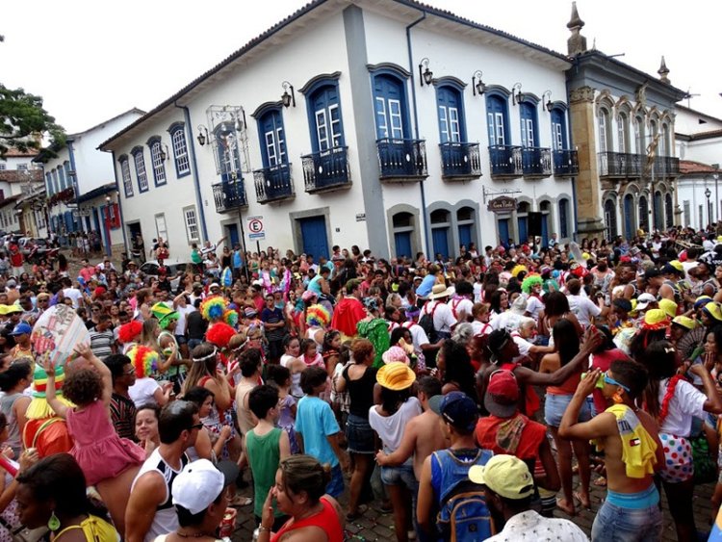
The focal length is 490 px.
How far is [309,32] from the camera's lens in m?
14.4

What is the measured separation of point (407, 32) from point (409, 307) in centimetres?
1028

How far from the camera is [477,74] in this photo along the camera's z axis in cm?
1681

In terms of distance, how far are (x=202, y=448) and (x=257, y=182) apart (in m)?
14.7

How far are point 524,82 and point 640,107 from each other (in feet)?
36.3

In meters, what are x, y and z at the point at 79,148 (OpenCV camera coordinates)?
(-16.94, -7.35, 29.33)

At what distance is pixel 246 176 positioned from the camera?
18.0 meters

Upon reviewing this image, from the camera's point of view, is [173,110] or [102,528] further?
[173,110]

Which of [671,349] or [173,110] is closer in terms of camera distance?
[671,349]

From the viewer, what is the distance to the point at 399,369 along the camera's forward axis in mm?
3584

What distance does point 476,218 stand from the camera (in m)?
17.0

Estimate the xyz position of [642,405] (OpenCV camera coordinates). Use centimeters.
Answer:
(201, 96, 348)

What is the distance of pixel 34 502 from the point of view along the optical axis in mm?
2340

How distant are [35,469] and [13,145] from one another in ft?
76.3

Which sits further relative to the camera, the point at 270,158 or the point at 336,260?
the point at 270,158

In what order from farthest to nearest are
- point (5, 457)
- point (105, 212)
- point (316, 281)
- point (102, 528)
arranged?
point (105, 212) > point (316, 281) > point (5, 457) > point (102, 528)

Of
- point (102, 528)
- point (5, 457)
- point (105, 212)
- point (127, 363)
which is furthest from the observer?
point (105, 212)

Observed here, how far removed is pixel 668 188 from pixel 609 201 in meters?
8.80

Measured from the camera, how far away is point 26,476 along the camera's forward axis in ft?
7.79

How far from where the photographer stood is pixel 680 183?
3203 centimetres

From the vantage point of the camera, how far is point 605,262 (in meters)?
8.78

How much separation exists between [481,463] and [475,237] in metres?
15.1

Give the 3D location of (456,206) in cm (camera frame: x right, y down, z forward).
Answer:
(318, -214, 1620)
